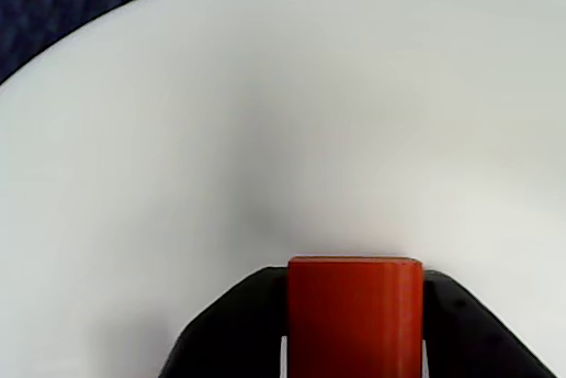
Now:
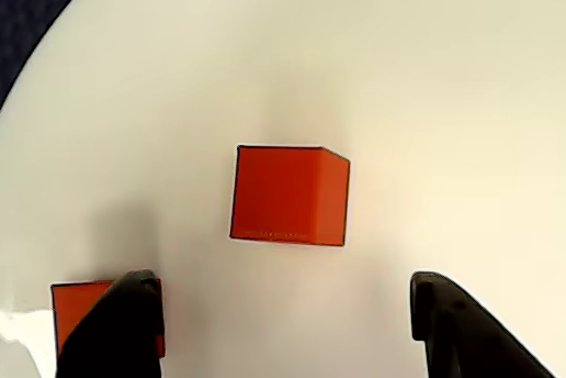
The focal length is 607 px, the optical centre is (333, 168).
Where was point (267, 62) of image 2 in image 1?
[69, 293]
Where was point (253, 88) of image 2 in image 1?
[65, 325]
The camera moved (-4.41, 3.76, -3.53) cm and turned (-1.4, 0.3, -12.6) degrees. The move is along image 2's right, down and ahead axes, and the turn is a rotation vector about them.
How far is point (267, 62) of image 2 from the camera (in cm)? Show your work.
In image 1: (69, 293)
Lens distortion: too large to triangulate
Depth ≈ 15.0 cm
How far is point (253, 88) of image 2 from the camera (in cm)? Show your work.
In image 1: (65, 325)
Lens distortion: too large to triangulate
Depth ≈ 15.0 cm
